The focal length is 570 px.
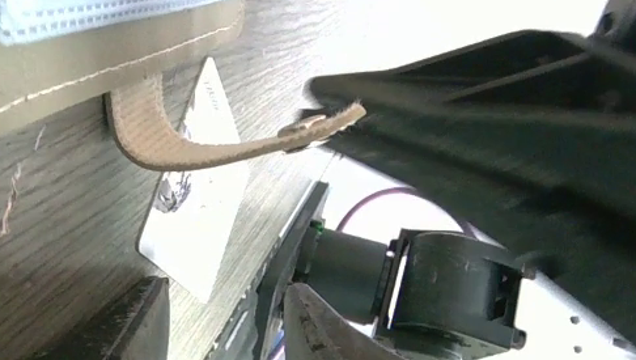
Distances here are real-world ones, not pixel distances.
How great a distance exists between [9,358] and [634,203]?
0.133 metres

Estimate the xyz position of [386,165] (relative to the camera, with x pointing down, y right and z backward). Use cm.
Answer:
(-0.4, 1.9, -16.5)

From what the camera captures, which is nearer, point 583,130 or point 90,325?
point 90,325

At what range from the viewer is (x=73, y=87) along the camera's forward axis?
0.080 meters

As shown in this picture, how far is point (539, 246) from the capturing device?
15.4 cm

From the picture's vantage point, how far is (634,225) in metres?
0.141

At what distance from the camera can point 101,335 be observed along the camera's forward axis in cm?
9.4

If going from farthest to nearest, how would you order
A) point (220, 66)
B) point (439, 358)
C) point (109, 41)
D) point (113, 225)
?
point (439, 358), point (220, 66), point (113, 225), point (109, 41)

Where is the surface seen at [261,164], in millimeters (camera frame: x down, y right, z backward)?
(-7, -26, -249)

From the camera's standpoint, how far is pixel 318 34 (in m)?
0.318

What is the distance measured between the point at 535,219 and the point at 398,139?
0.041 m

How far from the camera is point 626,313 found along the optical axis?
14.2 cm

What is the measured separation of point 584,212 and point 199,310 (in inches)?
5.02

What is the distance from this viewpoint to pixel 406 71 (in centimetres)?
18.3

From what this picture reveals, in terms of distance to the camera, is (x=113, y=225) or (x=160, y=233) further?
(x=160, y=233)

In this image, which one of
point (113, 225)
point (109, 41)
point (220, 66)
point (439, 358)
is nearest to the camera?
point (109, 41)

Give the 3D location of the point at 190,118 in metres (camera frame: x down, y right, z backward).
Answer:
(-0.016, -0.033, -0.146)

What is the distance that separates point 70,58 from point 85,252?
0.041 meters

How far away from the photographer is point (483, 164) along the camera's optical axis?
0.507ft

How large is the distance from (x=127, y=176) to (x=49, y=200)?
1.15 inches

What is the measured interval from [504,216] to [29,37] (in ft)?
0.415

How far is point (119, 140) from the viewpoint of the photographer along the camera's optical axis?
10.0cm

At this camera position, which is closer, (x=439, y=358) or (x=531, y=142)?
(x=531, y=142)
